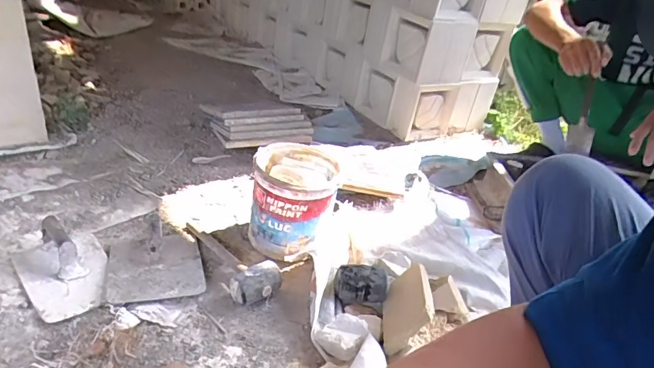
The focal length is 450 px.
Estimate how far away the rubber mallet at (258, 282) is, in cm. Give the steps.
Edges: (230, 294), (281, 272)
Actual size ~ 10.3 cm
Size in pixels = sqrt((281 - 230)**2 + (294 - 272)**2) = 56 px
Depth = focal length * actual size / size in pixels = 450 * 10.3 / 56 = 82.8 cm
